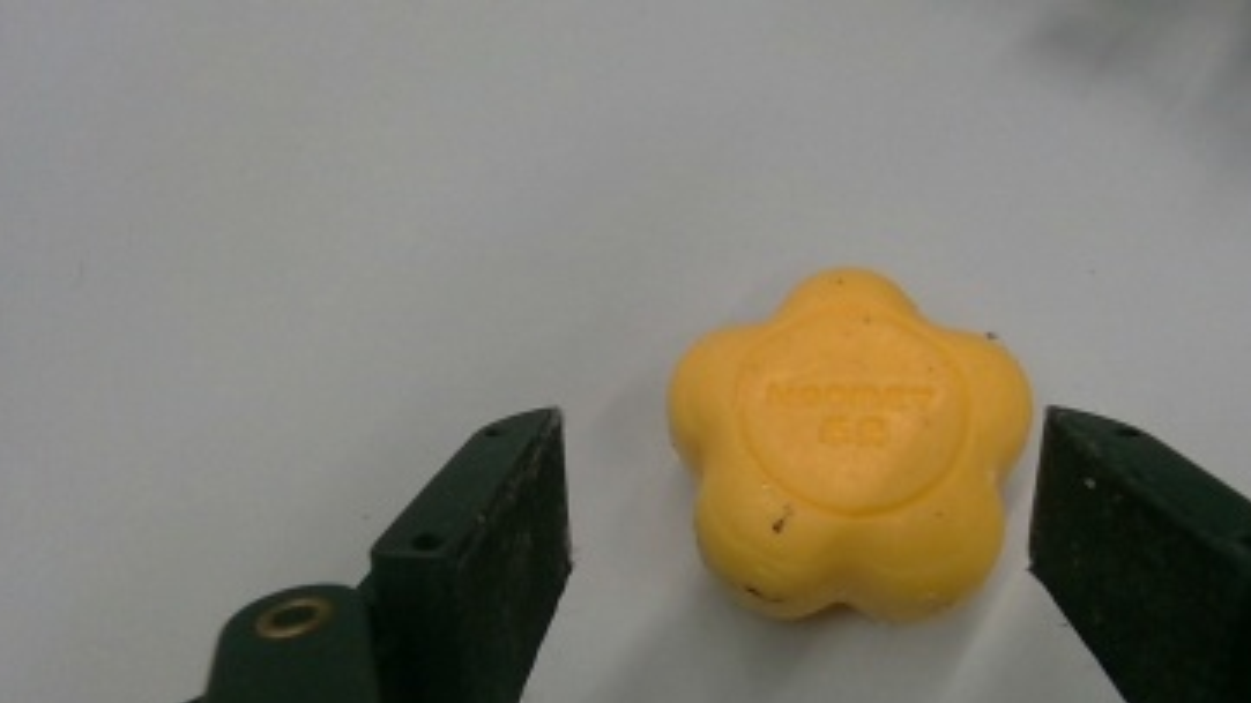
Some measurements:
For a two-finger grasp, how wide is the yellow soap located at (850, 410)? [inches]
2.3
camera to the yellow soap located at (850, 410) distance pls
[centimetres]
12.6
